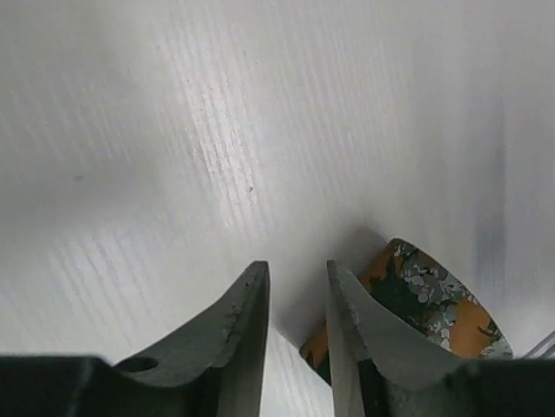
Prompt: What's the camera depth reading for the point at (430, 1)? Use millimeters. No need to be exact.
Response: Approximately 221 millimeters.

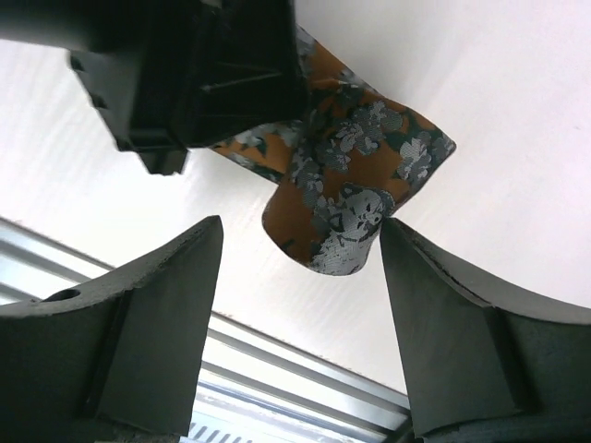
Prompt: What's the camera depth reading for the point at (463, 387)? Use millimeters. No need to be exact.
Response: Approximately 78 millimeters.

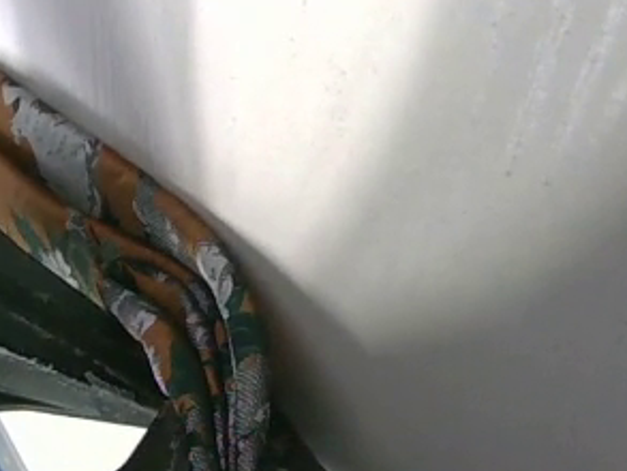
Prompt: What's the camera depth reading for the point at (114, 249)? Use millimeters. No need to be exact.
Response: Approximately 160 millimeters.

